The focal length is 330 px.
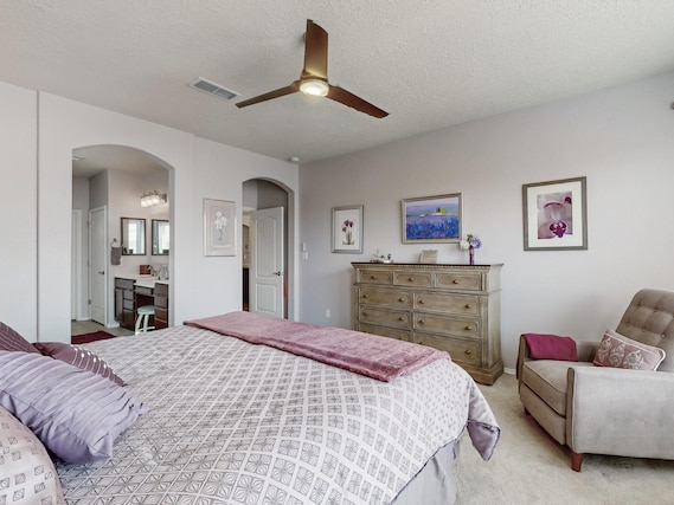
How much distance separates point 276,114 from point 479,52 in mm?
1996

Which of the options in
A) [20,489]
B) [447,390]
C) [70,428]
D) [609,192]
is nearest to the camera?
[20,489]

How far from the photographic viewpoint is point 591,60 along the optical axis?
7.88ft

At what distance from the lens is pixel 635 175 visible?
8.81 feet

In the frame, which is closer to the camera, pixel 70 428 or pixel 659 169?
pixel 70 428

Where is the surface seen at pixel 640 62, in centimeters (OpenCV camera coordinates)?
(233, -146, 241)

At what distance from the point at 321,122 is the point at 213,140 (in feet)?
5.14

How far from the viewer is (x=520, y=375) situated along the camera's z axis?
2516 millimetres

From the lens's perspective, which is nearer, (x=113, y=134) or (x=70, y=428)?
(x=70, y=428)

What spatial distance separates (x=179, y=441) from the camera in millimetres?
1040

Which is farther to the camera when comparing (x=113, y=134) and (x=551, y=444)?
(x=113, y=134)

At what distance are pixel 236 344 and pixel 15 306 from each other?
2.33 metres

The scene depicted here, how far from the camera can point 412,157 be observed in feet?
13.4

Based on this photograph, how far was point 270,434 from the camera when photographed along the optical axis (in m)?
1.03

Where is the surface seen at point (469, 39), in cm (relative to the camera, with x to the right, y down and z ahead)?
(90, -144, 218)

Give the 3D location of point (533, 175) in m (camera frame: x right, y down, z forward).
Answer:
(1.97, -0.77, 3.20)

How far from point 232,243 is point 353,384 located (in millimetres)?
3625

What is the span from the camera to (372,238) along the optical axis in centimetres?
447

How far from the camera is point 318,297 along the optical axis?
5131 mm

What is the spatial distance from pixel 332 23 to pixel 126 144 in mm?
2688

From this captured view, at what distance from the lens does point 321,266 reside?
5.09 metres

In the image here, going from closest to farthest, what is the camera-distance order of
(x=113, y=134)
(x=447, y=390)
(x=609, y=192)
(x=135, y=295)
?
(x=447, y=390) < (x=609, y=192) < (x=113, y=134) < (x=135, y=295)

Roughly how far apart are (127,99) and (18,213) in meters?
1.37
